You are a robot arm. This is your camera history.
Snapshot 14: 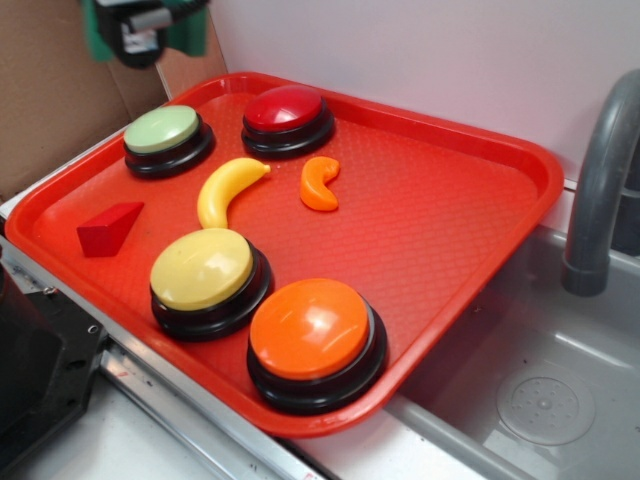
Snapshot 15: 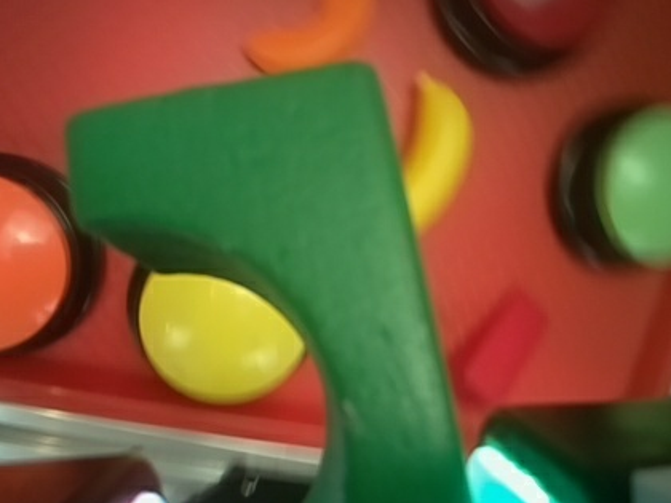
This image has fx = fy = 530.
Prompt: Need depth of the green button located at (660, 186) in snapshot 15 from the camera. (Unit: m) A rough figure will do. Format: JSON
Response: {"result_m": 0.25}

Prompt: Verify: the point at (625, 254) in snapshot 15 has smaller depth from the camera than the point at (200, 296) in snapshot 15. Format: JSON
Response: {"result": false}

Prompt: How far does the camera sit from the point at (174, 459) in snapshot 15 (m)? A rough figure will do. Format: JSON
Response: {"result_m": 0.24}

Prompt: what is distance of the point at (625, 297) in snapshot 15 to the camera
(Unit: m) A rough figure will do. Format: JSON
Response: {"result_m": 0.29}

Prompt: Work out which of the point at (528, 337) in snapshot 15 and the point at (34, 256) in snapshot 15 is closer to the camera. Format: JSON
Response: {"result": "point at (34, 256) in snapshot 15"}

